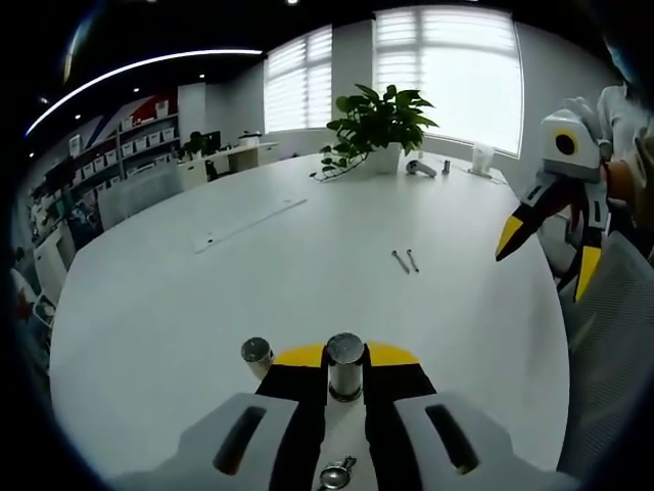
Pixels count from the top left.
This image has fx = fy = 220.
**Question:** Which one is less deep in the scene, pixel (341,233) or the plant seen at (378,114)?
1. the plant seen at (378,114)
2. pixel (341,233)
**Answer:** 2

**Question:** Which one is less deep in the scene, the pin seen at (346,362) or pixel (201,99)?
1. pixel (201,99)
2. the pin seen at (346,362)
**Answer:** 2

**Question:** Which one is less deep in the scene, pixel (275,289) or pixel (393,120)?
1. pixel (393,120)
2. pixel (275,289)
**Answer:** 2

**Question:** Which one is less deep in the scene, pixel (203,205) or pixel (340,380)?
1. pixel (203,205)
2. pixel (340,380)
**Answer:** 2

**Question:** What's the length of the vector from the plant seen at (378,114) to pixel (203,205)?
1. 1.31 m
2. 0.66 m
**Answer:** 2

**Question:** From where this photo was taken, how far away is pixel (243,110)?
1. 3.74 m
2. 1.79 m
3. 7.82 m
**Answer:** 1

